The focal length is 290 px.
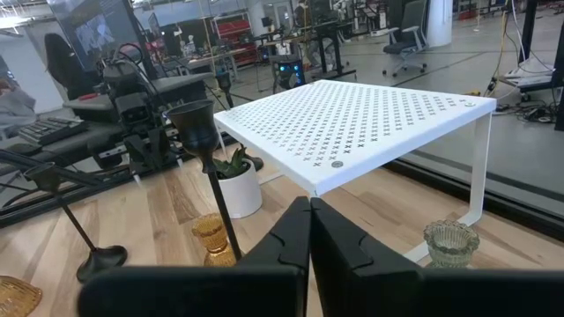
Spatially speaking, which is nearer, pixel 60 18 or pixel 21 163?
pixel 21 163

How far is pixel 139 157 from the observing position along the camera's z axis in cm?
53.2

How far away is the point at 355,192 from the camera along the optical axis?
46.6cm

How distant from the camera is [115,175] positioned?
689 mm

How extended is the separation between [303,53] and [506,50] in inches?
109.15

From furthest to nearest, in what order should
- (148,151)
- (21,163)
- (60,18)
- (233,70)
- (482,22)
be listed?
(482,22), (233,70), (60,18), (21,163), (148,151)

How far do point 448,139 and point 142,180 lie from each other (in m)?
2.38

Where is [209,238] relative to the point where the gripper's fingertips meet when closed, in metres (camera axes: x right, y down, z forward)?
(-0.087, 0.063, 0.191)

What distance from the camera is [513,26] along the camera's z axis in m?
3.10

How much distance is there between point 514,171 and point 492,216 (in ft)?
6.11

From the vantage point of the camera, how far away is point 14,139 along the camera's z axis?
3.056 ft

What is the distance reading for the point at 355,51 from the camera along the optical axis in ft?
17.27

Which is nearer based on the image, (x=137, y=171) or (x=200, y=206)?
(x=200, y=206)

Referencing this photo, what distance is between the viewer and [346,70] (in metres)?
4.97

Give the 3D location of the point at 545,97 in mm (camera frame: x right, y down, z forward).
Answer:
(2432, -583, 2637)

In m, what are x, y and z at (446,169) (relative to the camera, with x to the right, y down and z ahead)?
(0.251, 0.014, 0.437)

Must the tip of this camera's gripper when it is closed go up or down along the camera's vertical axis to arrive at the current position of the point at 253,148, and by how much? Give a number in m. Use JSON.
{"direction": "up", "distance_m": 0.032}

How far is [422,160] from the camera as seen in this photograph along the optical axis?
47.8 centimetres

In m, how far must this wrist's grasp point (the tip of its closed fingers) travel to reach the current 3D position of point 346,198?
0.36

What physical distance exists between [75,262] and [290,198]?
35.1cm

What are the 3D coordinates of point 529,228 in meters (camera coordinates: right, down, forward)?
(0.284, 0.078, 0.327)

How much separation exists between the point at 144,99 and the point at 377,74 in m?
4.63

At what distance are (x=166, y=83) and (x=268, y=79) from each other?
343.4 cm

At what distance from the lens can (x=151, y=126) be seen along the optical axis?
541mm

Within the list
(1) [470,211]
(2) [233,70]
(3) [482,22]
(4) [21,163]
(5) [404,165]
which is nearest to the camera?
(1) [470,211]

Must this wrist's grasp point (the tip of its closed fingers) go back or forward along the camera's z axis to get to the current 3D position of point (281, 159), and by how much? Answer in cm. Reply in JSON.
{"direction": "forward", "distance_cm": 15.9}

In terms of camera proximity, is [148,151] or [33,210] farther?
[33,210]
